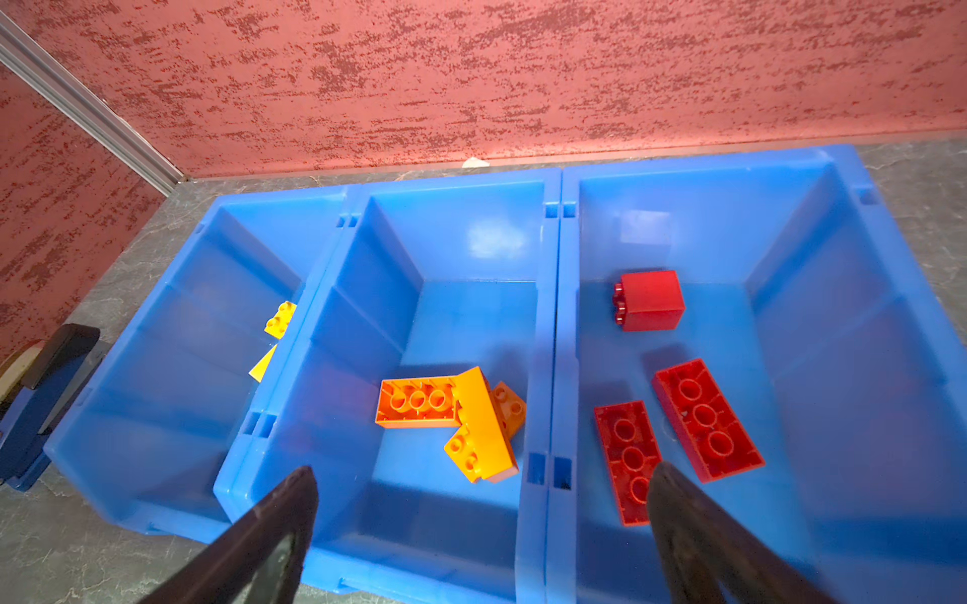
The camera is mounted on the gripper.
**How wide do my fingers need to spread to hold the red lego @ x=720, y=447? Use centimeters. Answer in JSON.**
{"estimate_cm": 3.6}

